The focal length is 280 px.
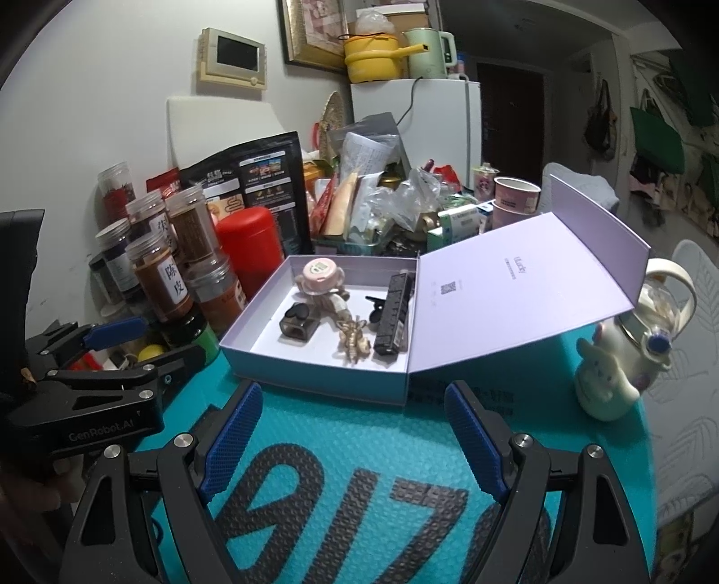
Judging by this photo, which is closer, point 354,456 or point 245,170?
point 354,456

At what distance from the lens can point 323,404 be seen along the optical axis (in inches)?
11.68

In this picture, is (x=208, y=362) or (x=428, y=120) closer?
(x=208, y=362)

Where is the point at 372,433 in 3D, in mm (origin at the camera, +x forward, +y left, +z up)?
(262, -18, -130)

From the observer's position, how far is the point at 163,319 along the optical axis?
0.315m

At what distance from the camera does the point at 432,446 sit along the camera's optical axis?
9.48 inches

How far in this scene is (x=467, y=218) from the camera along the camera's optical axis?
0.480m

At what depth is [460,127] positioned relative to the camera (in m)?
0.837

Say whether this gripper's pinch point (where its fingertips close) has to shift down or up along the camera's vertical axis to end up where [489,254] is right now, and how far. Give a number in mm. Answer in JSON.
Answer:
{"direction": "up", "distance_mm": 102}

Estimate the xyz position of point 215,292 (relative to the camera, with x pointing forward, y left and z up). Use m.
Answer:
(0.360, 0.197, 0.019)

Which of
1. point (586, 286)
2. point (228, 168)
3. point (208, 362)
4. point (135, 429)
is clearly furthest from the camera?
point (228, 168)

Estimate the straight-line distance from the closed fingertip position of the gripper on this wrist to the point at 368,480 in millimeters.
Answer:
156

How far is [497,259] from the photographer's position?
0.978ft

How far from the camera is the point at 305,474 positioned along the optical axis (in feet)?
0.756

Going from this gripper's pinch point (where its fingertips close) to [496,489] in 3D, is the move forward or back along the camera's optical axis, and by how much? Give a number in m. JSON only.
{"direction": "back", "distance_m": 0.068}

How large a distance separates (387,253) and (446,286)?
28.5 cm

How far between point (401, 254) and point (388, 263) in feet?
0.523

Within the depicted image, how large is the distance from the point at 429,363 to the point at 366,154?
0.533 metres

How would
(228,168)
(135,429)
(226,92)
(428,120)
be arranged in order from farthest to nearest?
(428,120), (226,92), (228,168), (135,429)

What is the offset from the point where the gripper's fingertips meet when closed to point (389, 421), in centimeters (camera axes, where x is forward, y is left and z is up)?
(14.2, -3.6, -8.4)

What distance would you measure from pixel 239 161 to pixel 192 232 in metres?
0.194

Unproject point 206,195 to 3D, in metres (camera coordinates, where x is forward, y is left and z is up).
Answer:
(0.432, 0.273, 0.206)

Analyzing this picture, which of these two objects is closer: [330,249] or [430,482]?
[430,482]

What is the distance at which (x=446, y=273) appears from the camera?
1.104ft

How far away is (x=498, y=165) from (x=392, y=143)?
3367mm

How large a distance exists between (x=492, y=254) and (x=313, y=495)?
0.335m

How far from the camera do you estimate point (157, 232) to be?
0.278 m
